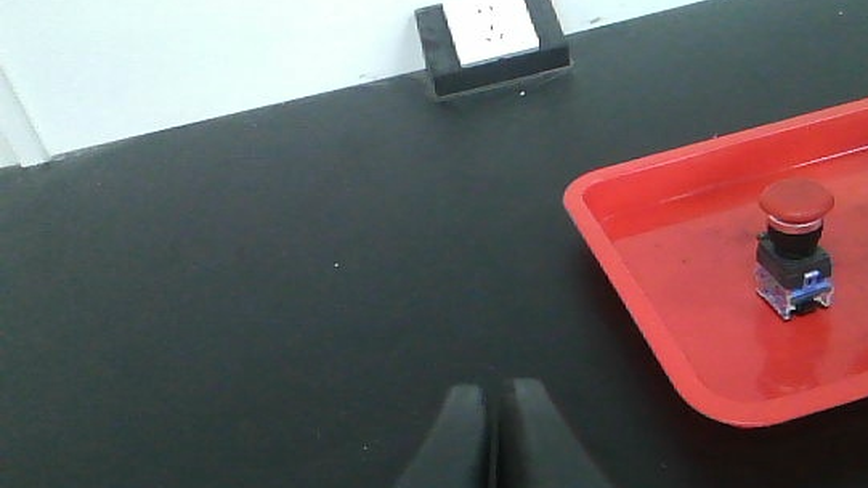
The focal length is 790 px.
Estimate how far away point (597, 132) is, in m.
0.706
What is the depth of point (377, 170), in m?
0.711
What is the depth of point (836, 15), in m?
0.829
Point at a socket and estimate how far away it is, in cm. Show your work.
Pixel: (501, 36)
Edge pixels: (423, 54), (559, 23)
Size in the image = √((559 - 423)² + (54 - 23)²) = 139 px
Physical size ≈ 14.7 cm
Distance from the camera = focal length × physical size / size in the image = 790 × 14.7 / 139 = 83.5 cm
